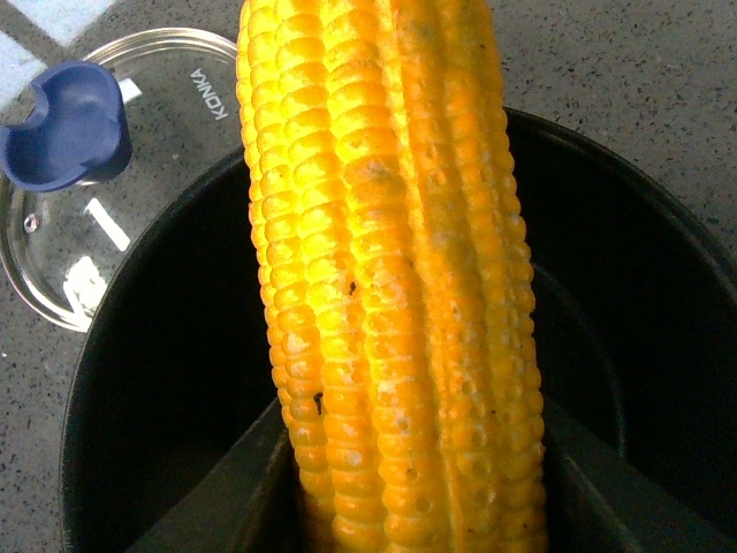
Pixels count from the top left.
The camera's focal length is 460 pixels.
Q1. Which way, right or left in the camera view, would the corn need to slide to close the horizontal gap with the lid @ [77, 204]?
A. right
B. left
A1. B.

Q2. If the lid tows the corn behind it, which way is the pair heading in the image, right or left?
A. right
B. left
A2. B.

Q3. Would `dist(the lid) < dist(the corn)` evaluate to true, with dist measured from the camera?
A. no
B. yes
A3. A.

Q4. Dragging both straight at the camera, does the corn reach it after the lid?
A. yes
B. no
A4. B.

